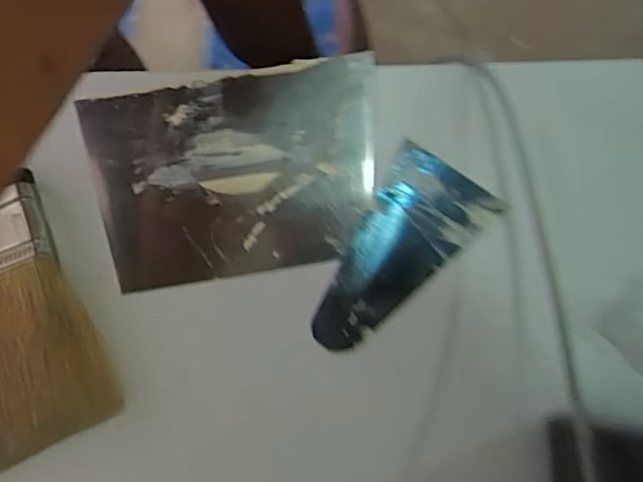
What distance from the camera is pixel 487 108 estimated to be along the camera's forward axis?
0.259 meters

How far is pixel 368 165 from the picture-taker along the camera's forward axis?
26.3cm

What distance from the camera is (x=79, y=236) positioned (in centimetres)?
25.7

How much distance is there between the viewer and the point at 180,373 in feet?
0.798

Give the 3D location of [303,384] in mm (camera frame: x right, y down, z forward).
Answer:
(-8, 61, 238)

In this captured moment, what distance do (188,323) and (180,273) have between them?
0.075ft

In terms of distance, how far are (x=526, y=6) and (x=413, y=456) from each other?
0.427 m

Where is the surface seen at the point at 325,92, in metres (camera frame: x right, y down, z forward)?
(0.002, -0.073, 0.276)

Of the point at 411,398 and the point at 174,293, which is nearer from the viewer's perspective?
the point at 411,398

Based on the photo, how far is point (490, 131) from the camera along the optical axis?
25.8 cm

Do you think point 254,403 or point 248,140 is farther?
point 248,140

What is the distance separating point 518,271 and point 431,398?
0.065m

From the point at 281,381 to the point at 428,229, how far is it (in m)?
0.092

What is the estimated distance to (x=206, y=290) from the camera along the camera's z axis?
0.250m

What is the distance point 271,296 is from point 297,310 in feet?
0.043

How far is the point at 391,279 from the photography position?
0.247 m

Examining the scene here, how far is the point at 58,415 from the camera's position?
0.221 metres

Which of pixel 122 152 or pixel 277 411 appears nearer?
pixel 277 411

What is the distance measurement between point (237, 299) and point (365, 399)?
0.070m

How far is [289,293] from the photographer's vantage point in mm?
247

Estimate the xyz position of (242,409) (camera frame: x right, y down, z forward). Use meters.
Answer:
(-0.034, 0.071, 0.239)
